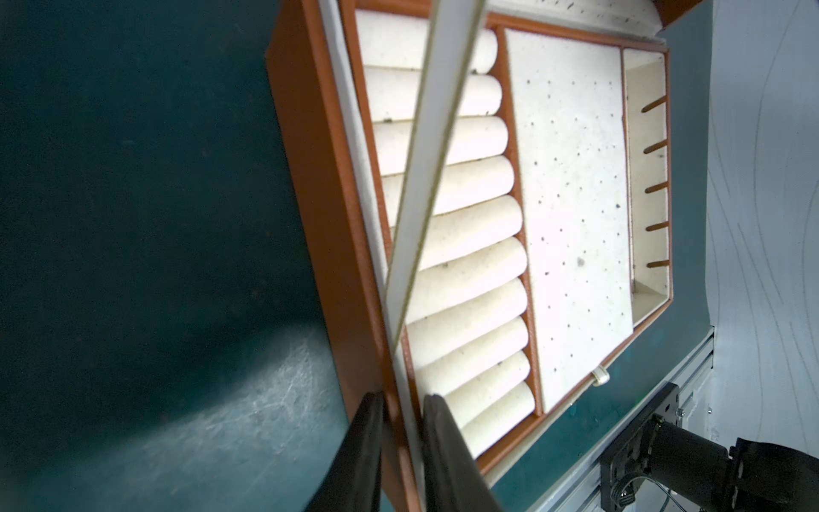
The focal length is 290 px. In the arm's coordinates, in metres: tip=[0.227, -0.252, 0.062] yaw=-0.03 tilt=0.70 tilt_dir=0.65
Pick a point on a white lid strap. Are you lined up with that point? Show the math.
White lid strap: pixel (425, 155)
Where the gripper would land, going straight down: (406, 411)
Error right in the picture: about -0.013 m (as if seen from straight overhead; perspective puts the point's pixel right of the landing spot)
Error up in the picture: about 0.071 m
Picture right, in the arm's axes = (cos(yaw), sin(yaw)) = (cos(-0.03), sin(-0.03)) = (1.000, -0.030)
Picture up, in the arm's axes = (-sin(yaw), cos(yaw)) = (0.030, 1.000)
Move = error right * picture right + error up * picture up = -0.013 * (1.000, -0.030) + 0.071 * (0.030, 1.000) = (-0.011, 0.071) m
New position = tip + move = (0.227, -0.252) + (-0.011, 0.071) = (0.216, -0.181) m
Distance to move = sqrt((-0.011)^2 + 0.071^2) = 0.072 m
Lined up (within 0.02 m)? 0.072 >= 0.02, so no
